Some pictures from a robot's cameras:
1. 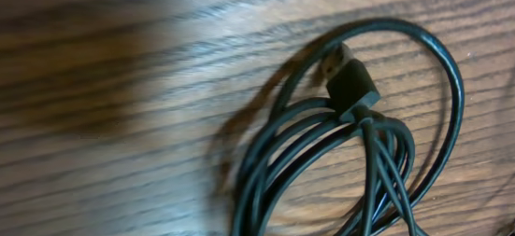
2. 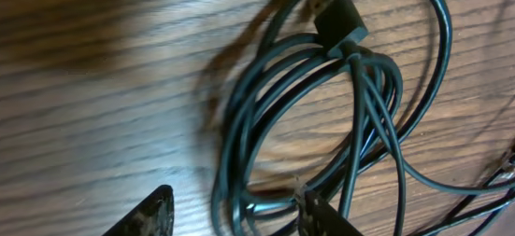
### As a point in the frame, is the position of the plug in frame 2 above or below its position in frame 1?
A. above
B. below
A. above

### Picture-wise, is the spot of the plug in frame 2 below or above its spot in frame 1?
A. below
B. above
B. above

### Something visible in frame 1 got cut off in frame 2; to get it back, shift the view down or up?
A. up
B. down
A. up

